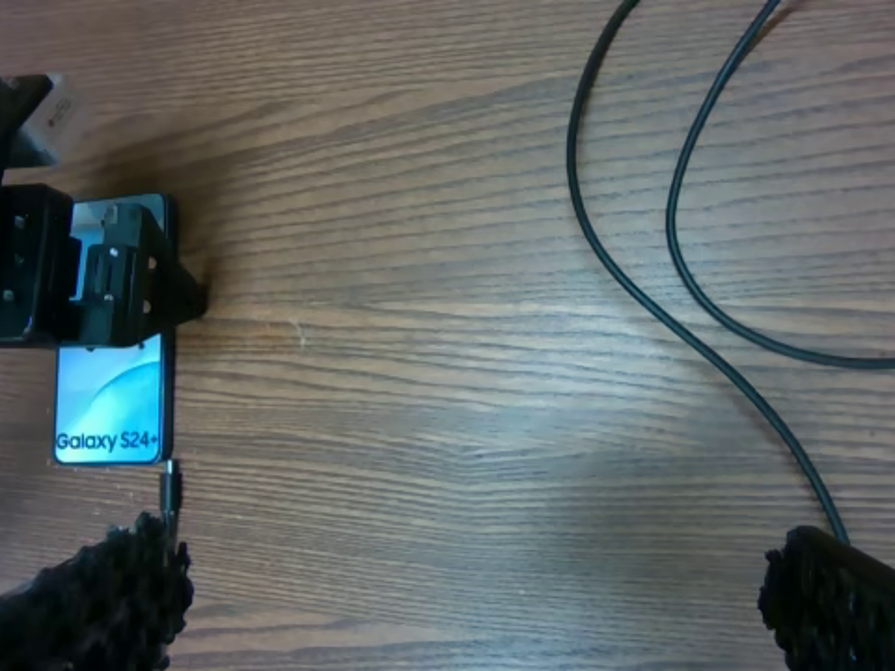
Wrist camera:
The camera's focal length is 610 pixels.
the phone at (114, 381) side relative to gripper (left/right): left
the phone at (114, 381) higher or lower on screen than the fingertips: higher
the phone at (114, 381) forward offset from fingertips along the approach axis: 8.9 in
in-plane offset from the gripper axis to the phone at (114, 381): left by 8.4 in; down by 3.8 in
